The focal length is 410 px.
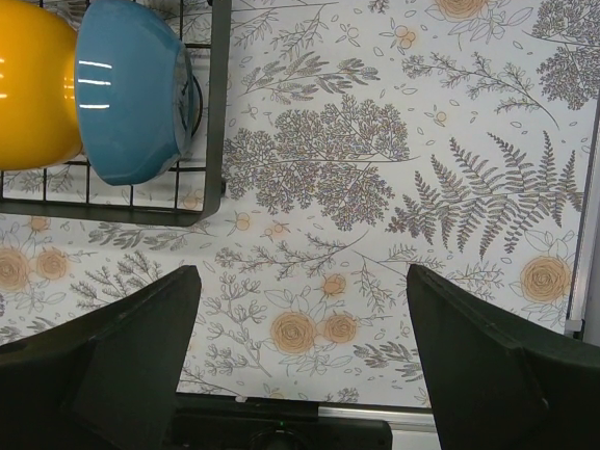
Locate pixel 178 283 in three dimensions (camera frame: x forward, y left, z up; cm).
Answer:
(12.5, 3.7, -1.8)

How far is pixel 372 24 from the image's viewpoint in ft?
1.017

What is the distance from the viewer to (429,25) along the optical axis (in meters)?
0.307

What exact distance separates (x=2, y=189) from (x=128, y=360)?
0.341 m

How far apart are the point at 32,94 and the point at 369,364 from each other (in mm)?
316

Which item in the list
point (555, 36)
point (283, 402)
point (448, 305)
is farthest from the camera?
point (283, 402)

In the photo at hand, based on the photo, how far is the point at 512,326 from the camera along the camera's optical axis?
8.7 centimetres

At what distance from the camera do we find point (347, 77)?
1.043 feet

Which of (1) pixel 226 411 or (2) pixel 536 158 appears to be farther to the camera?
(1) pixel 226 411

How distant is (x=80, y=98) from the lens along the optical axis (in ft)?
0.698

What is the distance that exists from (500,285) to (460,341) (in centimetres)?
27.2

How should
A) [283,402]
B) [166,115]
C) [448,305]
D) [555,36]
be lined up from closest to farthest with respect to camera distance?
[448,305], [166,115], [555,36], [283,402]

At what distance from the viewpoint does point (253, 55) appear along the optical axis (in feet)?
1.051

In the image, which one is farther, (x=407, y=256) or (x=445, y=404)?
(x=407, y=256)

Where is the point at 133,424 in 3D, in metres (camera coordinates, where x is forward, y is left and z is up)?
(0.094, 0.038, -0.046)

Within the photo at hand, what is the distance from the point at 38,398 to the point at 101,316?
0.034 m

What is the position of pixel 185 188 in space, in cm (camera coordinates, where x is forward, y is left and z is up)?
(34.1, 9.5, 3.0)

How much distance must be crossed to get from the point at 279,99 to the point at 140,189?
0.452ft

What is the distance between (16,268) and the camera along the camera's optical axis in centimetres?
36.4

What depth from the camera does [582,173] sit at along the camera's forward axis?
0.317 meters

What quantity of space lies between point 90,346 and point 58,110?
22.1 cm

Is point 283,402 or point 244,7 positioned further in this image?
point 283,402

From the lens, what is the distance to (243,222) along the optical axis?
13.51 inches
